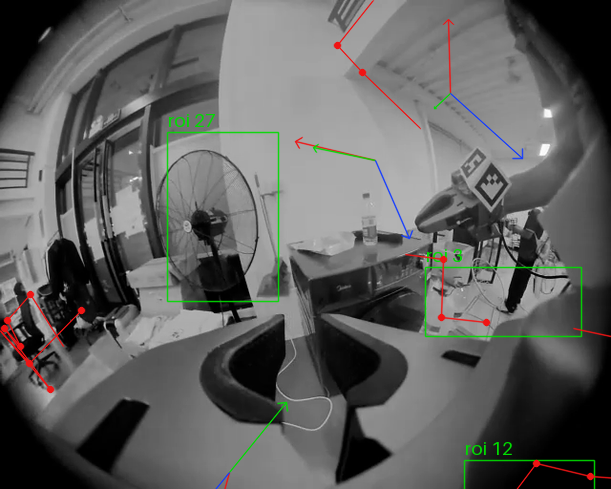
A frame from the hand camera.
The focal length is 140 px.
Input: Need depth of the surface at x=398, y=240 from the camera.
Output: around 0.599 m
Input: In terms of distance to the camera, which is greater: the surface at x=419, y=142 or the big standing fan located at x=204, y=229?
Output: the surface at x=419, y=142
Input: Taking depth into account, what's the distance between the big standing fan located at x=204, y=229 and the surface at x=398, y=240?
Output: around 1.000 m
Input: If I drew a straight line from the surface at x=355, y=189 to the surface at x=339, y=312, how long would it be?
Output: around 1.070 m
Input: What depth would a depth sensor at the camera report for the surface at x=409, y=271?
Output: around 0.480 m
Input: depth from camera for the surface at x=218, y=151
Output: around 1.113 m
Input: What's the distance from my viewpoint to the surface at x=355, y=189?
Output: around 1.170 m
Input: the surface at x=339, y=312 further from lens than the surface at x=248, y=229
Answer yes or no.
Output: no
